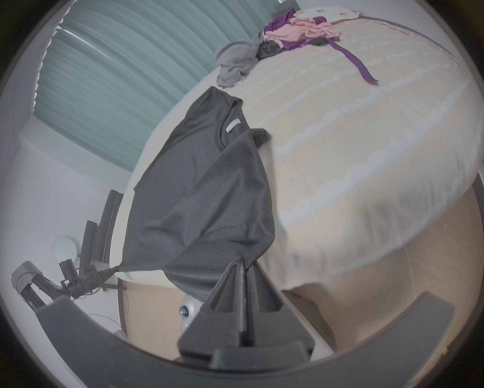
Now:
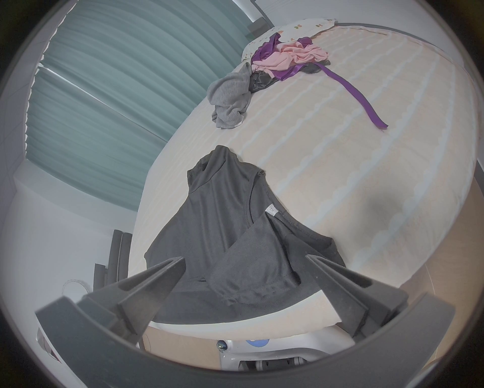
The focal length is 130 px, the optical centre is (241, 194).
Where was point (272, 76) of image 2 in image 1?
[281, 46]
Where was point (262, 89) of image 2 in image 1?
[269, 56]
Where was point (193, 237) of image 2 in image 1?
[170, 178]
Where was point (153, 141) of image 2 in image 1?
[160, 106]
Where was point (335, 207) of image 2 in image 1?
[306, 139]
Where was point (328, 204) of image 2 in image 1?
[299, 137]
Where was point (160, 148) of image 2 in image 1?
[166, 113]
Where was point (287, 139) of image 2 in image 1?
[276, 90]
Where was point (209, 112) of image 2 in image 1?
[216, 75]
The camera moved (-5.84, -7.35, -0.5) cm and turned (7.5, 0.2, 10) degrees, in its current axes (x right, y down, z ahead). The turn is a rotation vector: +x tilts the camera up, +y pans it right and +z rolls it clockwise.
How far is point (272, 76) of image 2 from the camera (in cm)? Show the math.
Same point in image 1: (281, 46)
Lens distortion: too large to triangulate
Depth by eye ≈ 35.6 cm
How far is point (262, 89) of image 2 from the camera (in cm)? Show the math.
Same point in image 1: (269, 56)
Lens distortion: too large to triangulate
Depth by eye ≈ 38.7 cm
